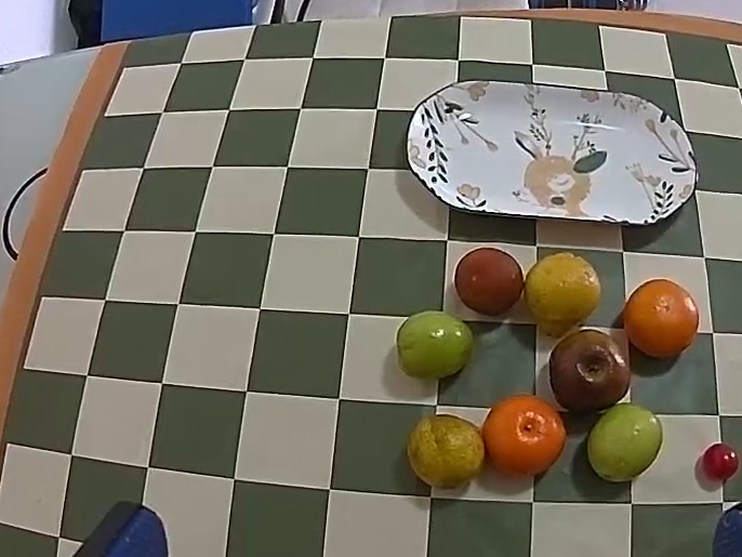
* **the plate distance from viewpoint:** 63.8 cm
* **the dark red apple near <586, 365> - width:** 6.2 cm
